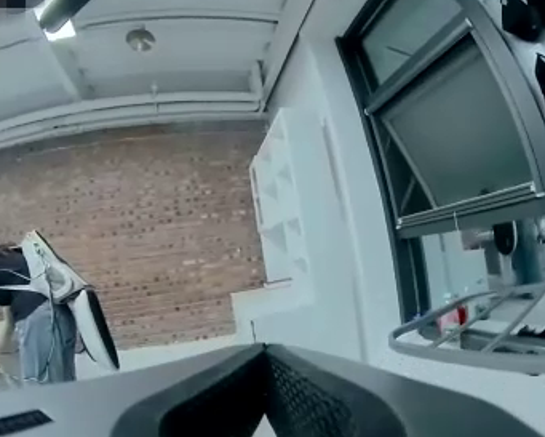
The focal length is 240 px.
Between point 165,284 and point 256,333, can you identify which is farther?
point 165,284

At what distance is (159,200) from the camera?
2.23 m

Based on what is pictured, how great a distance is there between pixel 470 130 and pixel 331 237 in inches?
38.33

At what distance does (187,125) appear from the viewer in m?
2.44

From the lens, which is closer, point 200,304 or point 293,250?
point 293,250

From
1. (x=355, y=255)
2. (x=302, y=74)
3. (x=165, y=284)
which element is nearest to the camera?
(x=355, y=255)

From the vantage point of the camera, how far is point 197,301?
7.085 ft

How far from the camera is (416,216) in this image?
127.8cm

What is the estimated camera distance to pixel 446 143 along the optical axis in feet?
4.02

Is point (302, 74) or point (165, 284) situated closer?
point (302, 74)

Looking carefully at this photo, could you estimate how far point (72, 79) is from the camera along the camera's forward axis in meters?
1.60

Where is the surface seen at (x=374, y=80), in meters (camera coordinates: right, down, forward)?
(0.774, -1.044, 1.635)

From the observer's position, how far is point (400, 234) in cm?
141.4

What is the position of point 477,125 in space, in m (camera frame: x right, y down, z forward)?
(1.062, -0.490, 1.010)

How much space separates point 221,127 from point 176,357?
2.39 meters

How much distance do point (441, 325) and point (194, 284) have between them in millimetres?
1982

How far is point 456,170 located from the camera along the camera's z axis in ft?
4.07

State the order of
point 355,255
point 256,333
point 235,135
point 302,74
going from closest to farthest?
point 256,333 < point 355,255 < point 302,74 < point 235,135

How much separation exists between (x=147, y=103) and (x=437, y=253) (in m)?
2.61

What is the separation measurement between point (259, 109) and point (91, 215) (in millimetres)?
1990

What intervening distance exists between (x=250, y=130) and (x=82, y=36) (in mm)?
1847

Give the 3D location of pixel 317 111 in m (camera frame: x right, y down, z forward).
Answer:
(0.292, -0.699, 1.505)

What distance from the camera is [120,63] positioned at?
1814 millimetres
